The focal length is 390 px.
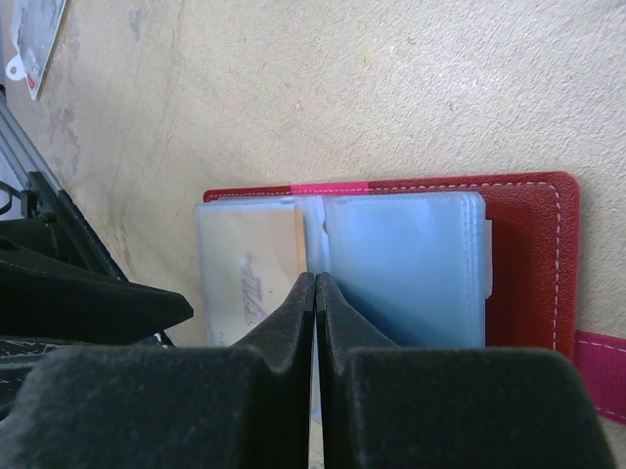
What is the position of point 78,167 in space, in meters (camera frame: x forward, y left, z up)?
(0.334, 0.212, 0.064)

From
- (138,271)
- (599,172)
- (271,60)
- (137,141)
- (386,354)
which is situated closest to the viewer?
(386,354)

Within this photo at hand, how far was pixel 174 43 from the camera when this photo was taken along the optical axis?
20.2cm

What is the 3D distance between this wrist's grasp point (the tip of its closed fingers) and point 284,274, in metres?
0.01

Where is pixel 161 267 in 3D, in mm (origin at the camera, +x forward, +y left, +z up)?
(253, 104, -18)

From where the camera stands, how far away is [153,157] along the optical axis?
0.24 metres

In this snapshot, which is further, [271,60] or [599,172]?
[271,60]

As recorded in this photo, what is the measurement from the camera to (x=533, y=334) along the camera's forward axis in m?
0.10

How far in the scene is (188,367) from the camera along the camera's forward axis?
33 mm

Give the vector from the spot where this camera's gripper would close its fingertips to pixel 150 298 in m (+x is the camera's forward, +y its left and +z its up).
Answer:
(0.022, 0.075, -0.011)

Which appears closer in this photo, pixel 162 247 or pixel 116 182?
pixel 162 247

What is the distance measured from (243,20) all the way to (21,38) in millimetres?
337

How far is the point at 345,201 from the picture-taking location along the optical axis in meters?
0.13

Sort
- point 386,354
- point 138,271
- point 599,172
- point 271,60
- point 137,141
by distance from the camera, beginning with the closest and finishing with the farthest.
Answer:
1. point 386,354
2. point 599,172
3. point 271,60
4. point 137,141
5. point 138,271

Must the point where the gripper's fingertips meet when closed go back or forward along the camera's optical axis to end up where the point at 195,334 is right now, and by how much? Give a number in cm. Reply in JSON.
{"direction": "forward", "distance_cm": 8.9}

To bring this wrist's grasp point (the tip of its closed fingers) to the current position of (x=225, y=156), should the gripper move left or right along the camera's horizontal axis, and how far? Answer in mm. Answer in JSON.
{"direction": "left", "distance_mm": 45}

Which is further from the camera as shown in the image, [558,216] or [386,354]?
[558,216]

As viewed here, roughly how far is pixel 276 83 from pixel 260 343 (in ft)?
0.38

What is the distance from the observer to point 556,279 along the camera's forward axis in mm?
97

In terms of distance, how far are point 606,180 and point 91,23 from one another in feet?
1.06

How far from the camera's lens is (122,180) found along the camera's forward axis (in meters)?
0.28

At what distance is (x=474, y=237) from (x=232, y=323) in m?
0.12

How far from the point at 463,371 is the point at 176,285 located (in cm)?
23.6

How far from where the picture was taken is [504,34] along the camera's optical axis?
9.9 cm

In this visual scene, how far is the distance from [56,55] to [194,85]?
8.77 inches

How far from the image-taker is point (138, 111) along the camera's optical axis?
242mm

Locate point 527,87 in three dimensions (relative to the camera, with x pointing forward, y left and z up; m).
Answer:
(0.097, -0.053, 0.039)
